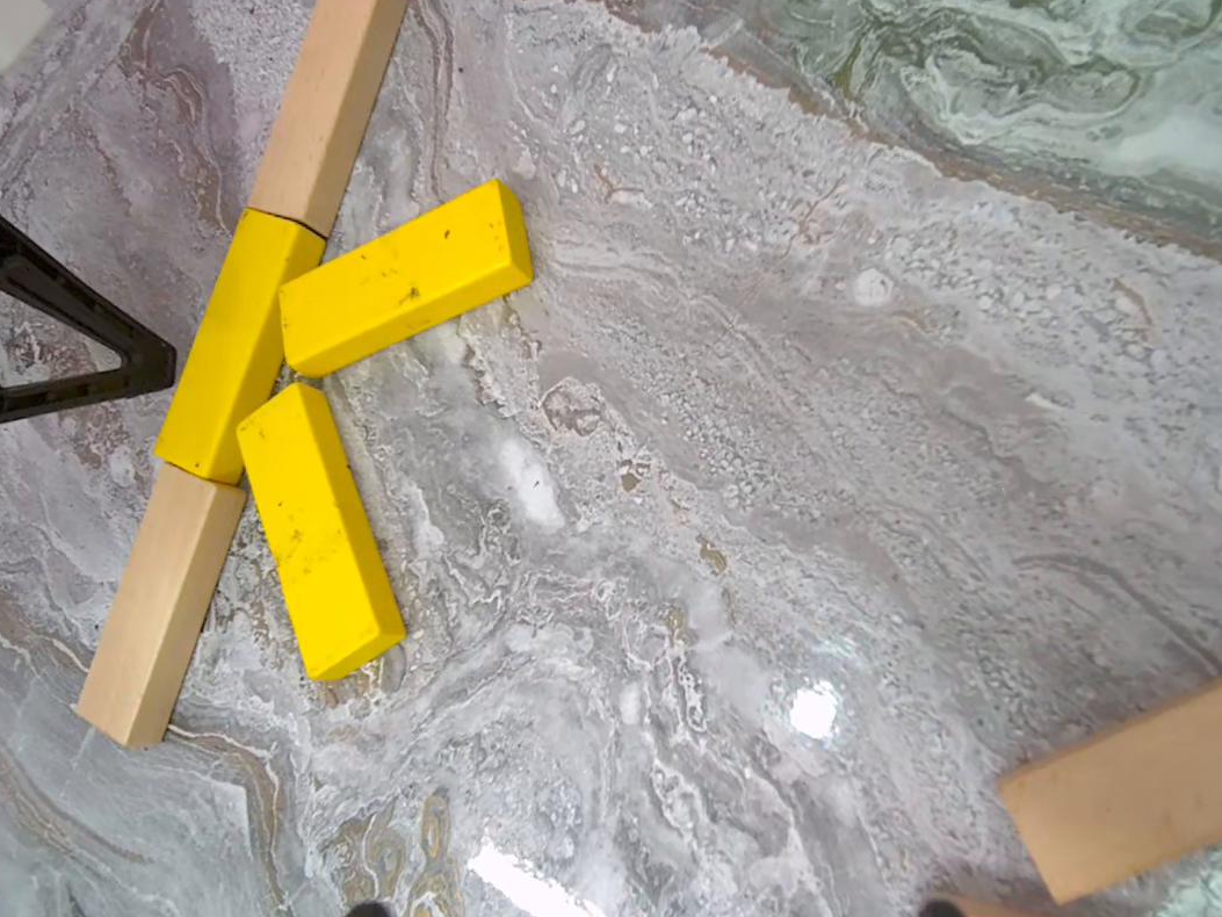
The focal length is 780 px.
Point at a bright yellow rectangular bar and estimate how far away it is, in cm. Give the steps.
Pixel: (452, 260)
Edge pixels: (382, 237), (426, 328)
Size in pixels = sqrt((426 - 382)**2 + (328 - 237)**2) = 101 px
Actual size ~ 3.3 cm
Depth = focal length * actual size / size in pixels = 780 * 3.3 / 101 = 25.5 cm
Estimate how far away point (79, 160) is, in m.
0.35
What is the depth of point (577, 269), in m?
0.25
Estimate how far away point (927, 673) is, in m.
0.20
